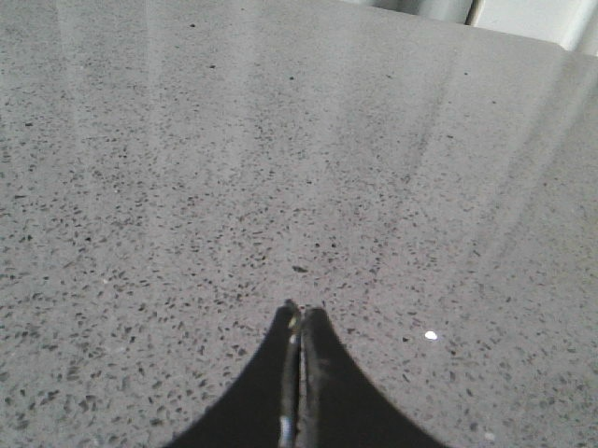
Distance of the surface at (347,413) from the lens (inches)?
2.7 in
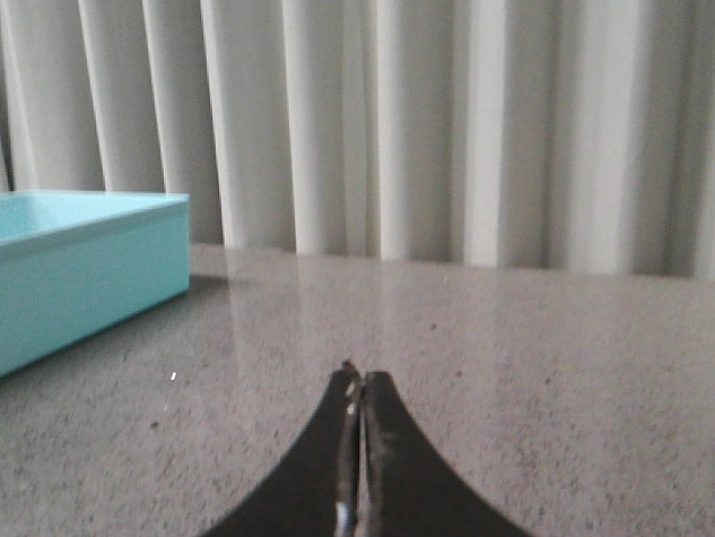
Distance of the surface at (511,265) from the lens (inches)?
26.1 in
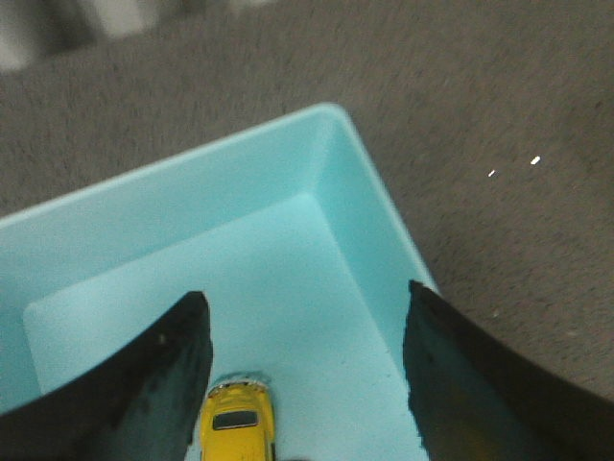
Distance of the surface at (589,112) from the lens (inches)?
17.7 in
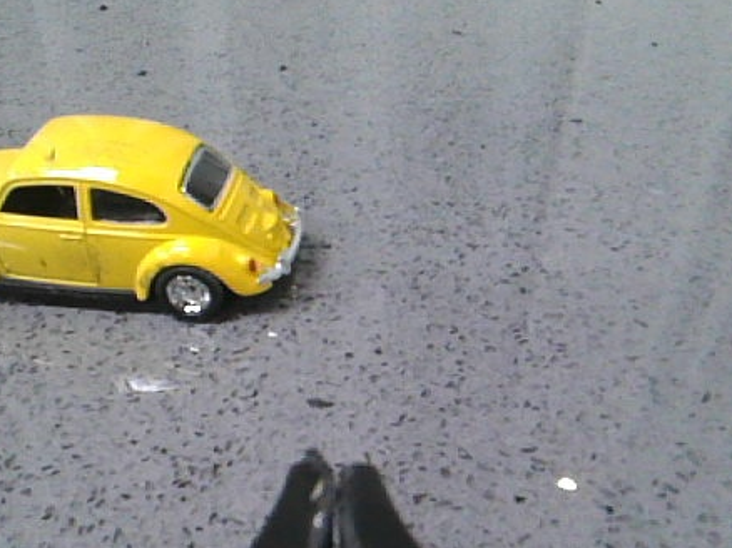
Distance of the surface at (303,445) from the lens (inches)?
7.2 in
